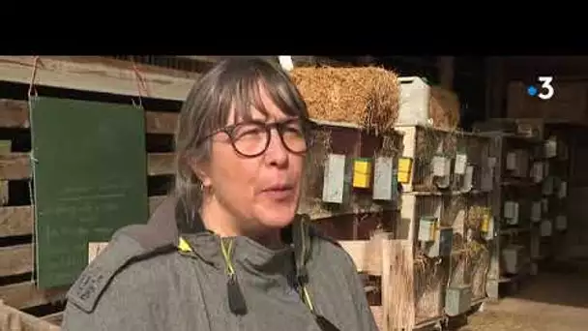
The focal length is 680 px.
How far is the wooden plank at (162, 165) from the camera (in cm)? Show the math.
Edge pixels: (147, 164), (174, 164)
Physical size ≈ 15.1 cm
Size in the image = 174 − 147 = 27 px
Depth = focal length × physical size / size in the image = 680 × 15.1 / 27 = 380.3 cm
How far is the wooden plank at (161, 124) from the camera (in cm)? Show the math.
Edge pixels: (145, 121), (177, 122)
Physical size ≈ 17.6 cm
Size in the image = √((177 − 145)² + (122 − 121)²) = 32 px
Depth = focal length × physical size / size in the image = 680 × 17.6 / 32 = 374.0 cm
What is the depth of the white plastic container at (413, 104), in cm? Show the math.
Edge pixels: (414, 76), (412, 125)
Physical size ≈ 39.1 cm
Size in the image = √((414 − 412)² + (125 − 76)²) = 49 px
Depth = focal length × physical size / size in the image = 680 × 39.1 / 49 = 542.6 cm
